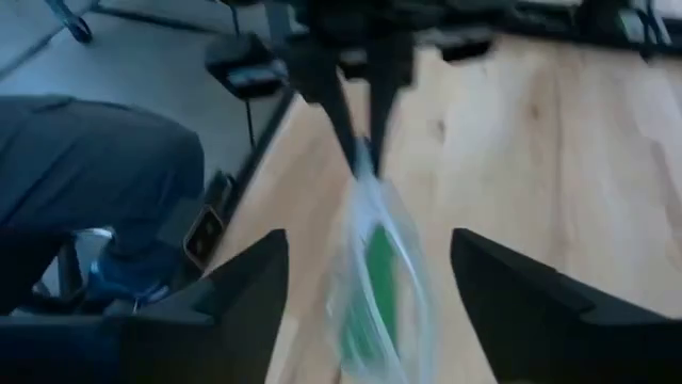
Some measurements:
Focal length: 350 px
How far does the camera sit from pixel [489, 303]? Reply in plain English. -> The distance between the lens and pixel [489, 303] is 8.5 cm.
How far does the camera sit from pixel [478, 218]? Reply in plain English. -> The distance between the lens and pixel [478, 218] is 33.2 cm.
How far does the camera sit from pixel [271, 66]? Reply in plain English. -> The distance between the lens and pixel [271, 66] is 23.0 cm.
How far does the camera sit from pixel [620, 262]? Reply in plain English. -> The distance between the lens and pixel [620, 262] is 30.2 cm.
